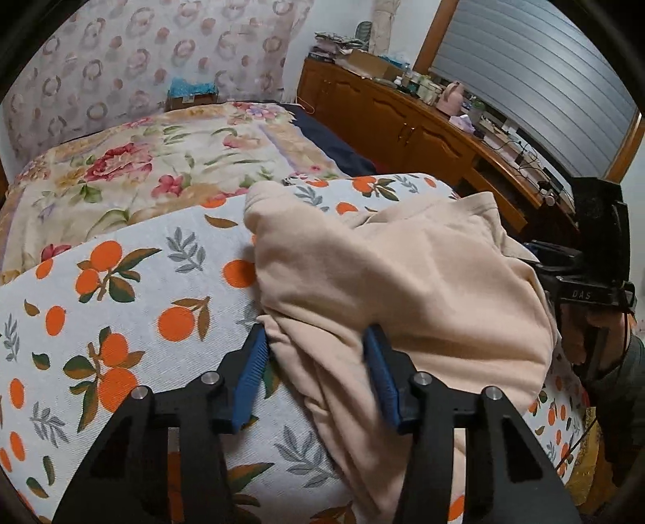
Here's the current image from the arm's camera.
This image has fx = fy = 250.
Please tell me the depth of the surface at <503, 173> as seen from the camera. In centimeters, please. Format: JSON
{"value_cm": 82.4}

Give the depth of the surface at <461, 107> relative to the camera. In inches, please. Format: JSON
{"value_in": 42.5}

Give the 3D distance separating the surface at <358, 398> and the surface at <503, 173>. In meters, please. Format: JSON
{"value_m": 1.212}

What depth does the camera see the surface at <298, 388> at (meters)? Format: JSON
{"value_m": 0.109}

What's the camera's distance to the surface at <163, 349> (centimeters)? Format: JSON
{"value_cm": 10.6}

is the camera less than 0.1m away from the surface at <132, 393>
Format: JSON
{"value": true}

